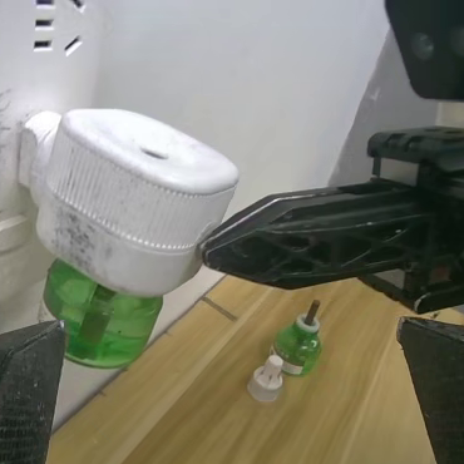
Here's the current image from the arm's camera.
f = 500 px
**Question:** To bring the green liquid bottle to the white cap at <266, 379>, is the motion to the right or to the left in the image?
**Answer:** right

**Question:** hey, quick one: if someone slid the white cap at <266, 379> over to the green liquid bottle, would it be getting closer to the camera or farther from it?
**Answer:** closer

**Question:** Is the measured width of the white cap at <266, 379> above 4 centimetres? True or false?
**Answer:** false

